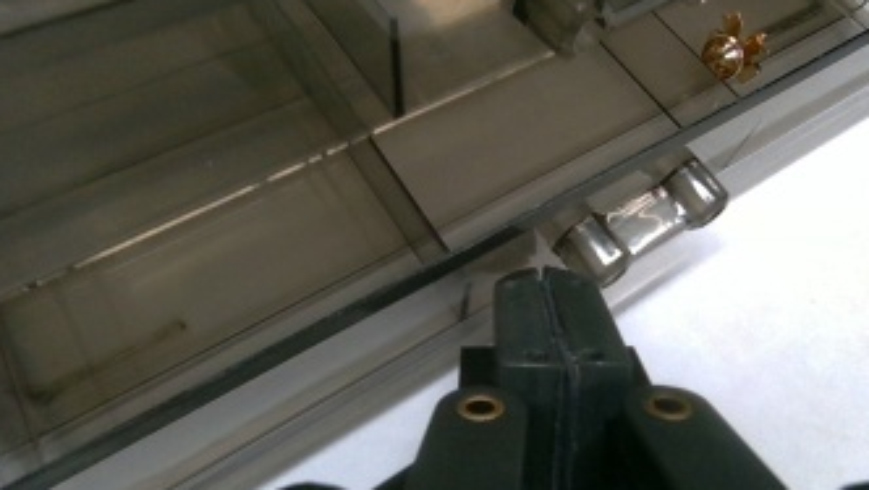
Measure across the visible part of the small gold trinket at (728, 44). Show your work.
Physical span: about 1.5 cm
Endpoints: (712, 32), (757, 68)
Span in pixels = sqrt((757 - 712)^2 + (68 - 32)^2) = 58 px
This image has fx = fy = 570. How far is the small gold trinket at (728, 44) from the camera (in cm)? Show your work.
Depth = focal length * physical span / span in pixels = 570 * 1.5 / 58 = 14.7 cm
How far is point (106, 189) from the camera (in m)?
0.119
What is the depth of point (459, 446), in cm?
6.2
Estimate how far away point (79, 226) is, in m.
0.115
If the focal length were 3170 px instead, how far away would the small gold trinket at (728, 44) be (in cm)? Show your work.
Depth = focal length * physical span / span in pixels = 3170 * 1.5 / 58 = 82.0 cm
